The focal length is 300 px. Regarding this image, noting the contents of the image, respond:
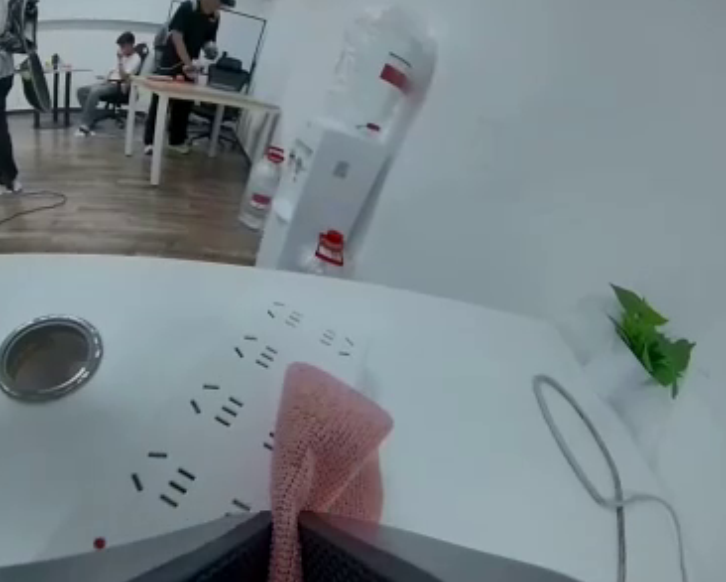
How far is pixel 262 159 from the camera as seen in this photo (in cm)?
201.1

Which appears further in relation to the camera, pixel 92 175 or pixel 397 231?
pixel 92 175

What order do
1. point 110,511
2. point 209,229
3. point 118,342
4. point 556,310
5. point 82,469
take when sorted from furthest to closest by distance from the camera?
point 209,229
point 556,310
point 118,342
point 82,469
point 110,511

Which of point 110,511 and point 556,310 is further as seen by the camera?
point 556,310

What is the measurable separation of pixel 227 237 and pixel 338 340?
6.422ft

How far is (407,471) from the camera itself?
185 mm

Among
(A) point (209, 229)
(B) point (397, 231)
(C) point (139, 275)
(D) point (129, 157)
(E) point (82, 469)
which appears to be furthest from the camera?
(D) point (129, 157)

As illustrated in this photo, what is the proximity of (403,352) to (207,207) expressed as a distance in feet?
7.62

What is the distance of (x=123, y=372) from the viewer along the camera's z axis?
0.457ft

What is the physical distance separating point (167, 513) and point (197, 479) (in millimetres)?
19

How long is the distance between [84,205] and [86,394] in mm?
2343

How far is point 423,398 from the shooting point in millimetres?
254

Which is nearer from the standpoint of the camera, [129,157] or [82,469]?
[82,469]

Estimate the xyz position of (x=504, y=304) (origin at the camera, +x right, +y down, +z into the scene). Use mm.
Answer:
(374, 26, 793)

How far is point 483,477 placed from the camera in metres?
0.21

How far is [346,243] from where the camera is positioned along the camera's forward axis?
1.41 meters

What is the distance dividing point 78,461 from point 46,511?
3.0cm

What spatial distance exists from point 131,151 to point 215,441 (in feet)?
12.09

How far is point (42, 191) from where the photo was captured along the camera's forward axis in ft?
4.92

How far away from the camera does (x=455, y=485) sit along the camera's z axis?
0.20m

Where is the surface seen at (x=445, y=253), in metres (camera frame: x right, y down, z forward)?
(0.259, -0.122, 0.981)

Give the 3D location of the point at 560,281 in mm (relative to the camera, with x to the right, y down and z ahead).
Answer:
(463, -40, 686)

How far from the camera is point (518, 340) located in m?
0.47
